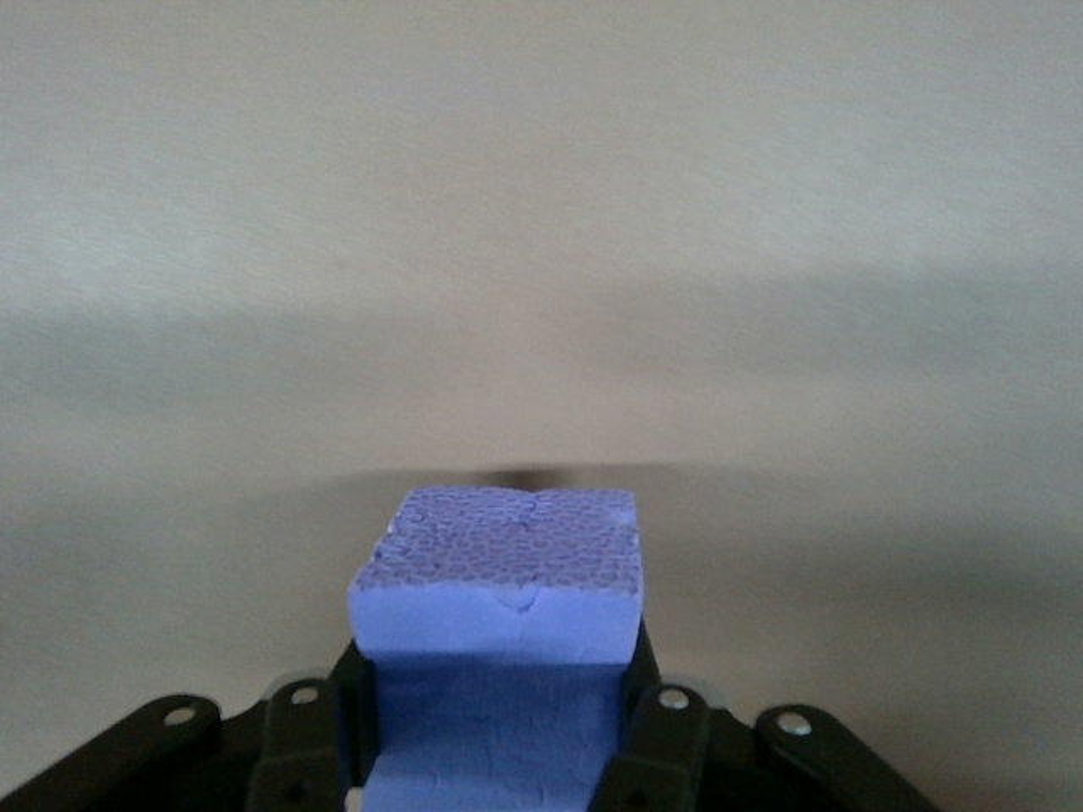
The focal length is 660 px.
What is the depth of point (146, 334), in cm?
20.0
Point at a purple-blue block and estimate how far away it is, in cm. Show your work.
Location: (498, 596)
Endpoints: (362, 649), (632, 649)
Apparent size = 632 - 362 = 270 px
Real size ≈ 5.3 cm
Depth = focal length · real size / apparent size = 660 · 5.3 / 270 = 13.0 cm
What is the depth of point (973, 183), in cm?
19.5
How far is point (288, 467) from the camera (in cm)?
20.9
